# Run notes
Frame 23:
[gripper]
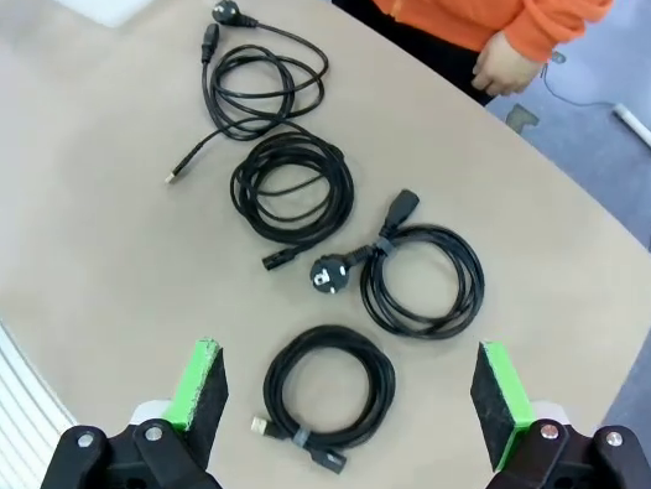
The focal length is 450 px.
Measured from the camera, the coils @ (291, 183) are 49.0cm away.
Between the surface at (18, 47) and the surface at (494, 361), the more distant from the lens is the surface at (18, 47).
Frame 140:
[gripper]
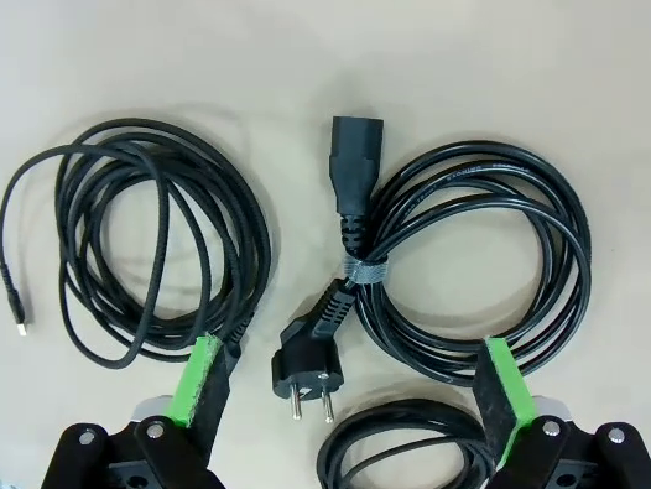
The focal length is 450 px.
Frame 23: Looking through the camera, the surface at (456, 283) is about 46.0cm away.
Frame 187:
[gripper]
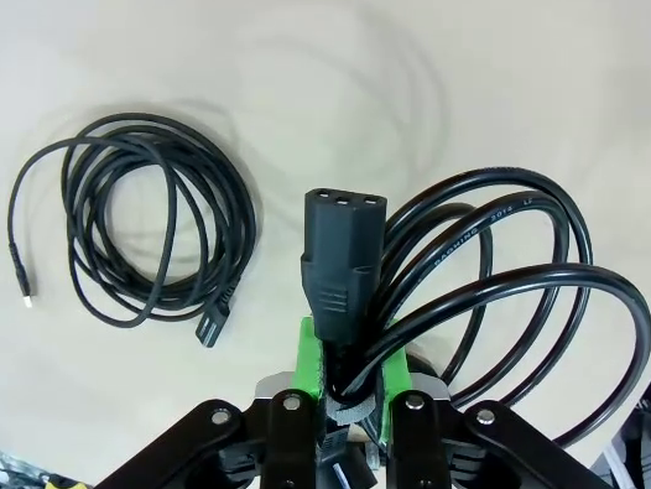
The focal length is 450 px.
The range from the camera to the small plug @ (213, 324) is 29.4cm.
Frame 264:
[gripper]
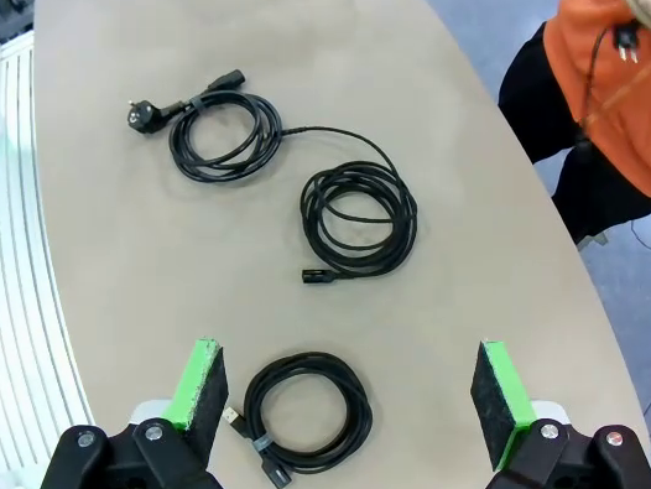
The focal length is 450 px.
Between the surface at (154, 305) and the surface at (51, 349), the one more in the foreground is the surface at (154, 305).
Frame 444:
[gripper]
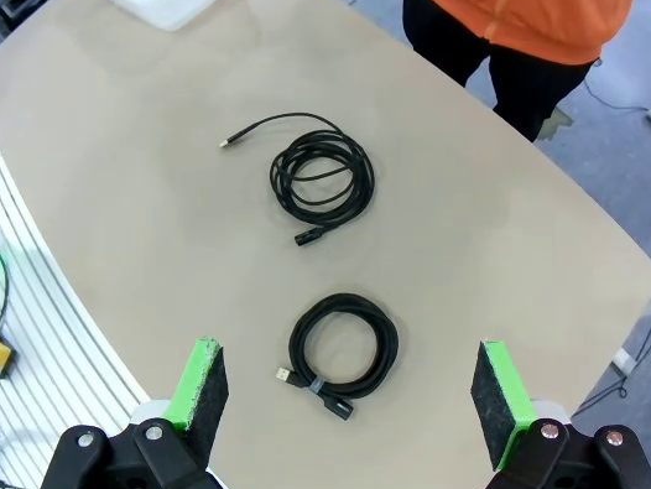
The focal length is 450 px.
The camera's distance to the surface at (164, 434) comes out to 9.4cm.
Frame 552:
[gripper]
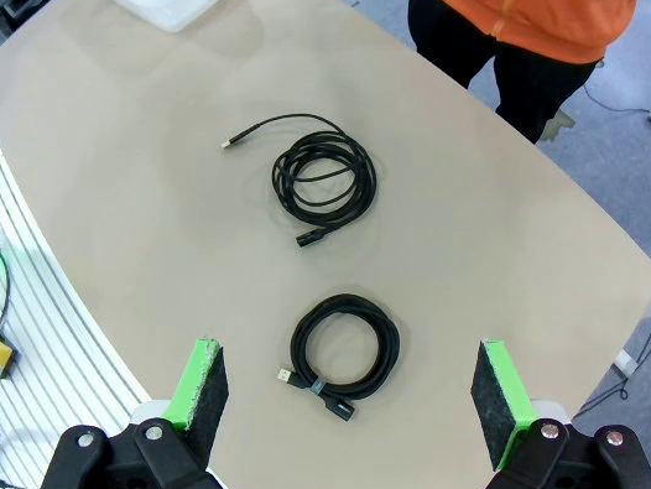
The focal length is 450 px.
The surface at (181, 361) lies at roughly 52.4cm from the camera.
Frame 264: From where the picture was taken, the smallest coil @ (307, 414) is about 43.5cm away.
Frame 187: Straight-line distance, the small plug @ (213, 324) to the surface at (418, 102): 19.3cm.
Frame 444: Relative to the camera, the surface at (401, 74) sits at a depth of 61.6cm.
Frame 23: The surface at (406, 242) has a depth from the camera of 46.1cm.
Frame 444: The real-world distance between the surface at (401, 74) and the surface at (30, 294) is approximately 75.6cm.
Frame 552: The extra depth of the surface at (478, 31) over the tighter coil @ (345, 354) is 21.3cm.
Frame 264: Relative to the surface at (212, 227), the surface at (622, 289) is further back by 95.3cm.
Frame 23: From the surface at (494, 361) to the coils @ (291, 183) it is 39.2cm.
